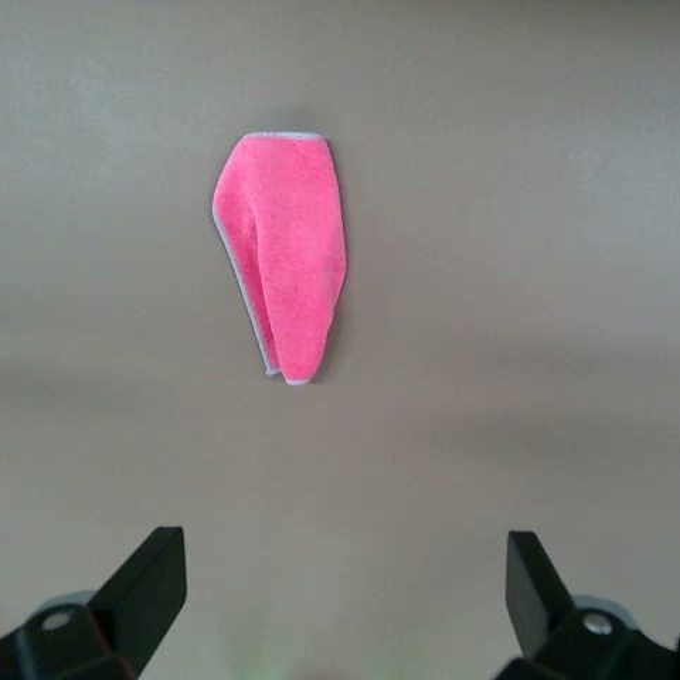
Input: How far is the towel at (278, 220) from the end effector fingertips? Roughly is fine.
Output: 41 cm
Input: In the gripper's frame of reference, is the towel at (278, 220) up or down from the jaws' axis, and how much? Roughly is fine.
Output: 13 cm up
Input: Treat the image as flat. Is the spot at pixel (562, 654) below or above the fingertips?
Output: below
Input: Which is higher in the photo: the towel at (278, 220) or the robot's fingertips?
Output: the towel at (278, 220)
